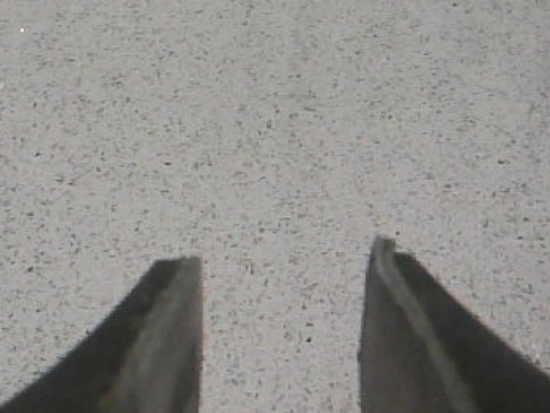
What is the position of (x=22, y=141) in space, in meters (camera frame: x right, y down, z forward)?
(-0.127, -0.033, 0.390)

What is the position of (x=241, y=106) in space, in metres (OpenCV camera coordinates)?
(-0.017, -0.053, 0.403)

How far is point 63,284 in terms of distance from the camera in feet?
1.129

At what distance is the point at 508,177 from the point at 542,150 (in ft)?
0.087

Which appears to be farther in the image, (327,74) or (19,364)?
(327,74)

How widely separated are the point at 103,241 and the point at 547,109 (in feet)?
0.771

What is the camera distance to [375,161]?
38.2cm

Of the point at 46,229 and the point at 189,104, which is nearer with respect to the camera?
the point at 46,229

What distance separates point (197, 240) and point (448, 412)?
0.282 meters

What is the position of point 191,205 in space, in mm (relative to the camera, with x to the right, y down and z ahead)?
(-40, -1, 368)

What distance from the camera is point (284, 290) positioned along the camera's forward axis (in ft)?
1.121

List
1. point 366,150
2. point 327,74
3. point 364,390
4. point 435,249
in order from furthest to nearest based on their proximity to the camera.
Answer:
1. point 327,74
2. point 366,150
3. point 435,249
4. point 364,390

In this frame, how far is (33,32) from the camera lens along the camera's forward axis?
437mm

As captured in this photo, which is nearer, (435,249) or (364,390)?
(364,390)

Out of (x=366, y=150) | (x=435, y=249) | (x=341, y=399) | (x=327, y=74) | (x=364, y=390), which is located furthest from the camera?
(x=327, y=74)

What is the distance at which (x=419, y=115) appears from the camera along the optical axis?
399 mm

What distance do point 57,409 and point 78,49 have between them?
0.378 metres

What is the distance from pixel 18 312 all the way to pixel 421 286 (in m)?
0.269

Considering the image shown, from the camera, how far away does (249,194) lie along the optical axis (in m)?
0.371

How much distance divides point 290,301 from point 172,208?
0.241 ft

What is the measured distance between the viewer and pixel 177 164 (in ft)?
1.252

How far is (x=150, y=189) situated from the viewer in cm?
37.3

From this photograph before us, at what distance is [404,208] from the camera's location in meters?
0.366
